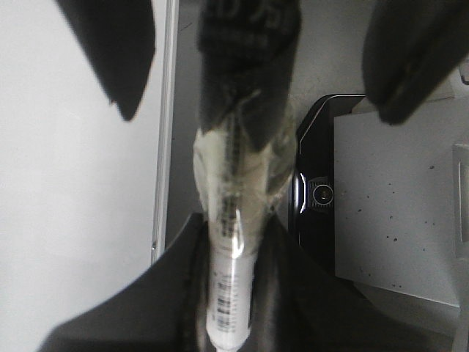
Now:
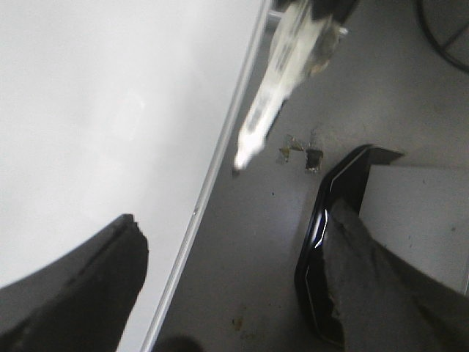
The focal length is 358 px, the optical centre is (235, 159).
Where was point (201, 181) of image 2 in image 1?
[152, 207]
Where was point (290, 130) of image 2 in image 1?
hidden
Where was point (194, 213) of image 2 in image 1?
[153, 248]
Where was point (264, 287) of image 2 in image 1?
hidden
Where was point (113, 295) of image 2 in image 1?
on the gripper
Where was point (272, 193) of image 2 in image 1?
hidden
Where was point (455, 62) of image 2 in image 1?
out of view
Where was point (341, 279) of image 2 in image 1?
on the gripper
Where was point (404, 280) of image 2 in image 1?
on the gripper
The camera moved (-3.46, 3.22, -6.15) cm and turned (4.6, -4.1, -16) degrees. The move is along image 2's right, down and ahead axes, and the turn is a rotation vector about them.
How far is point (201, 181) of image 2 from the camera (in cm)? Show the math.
In image 1: (152, 207)
Lens distortion: small
Corrected for the turn = (152, 207) rotated by (-4.6, 4.1, 16) degrees = (164, 214)
Parallax in x = 164 - 201 = -37 px
Pixels from centre = 164 - 235 = -71 px
Depth = (focal length * move right - pixels from centre * move ahead) / parallax = (358 * (-3.46) - (-71) * (-6.15)) / (-37) = (-1238.68 - 436.65) / (-37) = -1675.33 / (-37) = 45.3 cm
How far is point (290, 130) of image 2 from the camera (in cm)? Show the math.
In image 1: hidden, so can't triangulate
Depth ≈ 114.2 cm
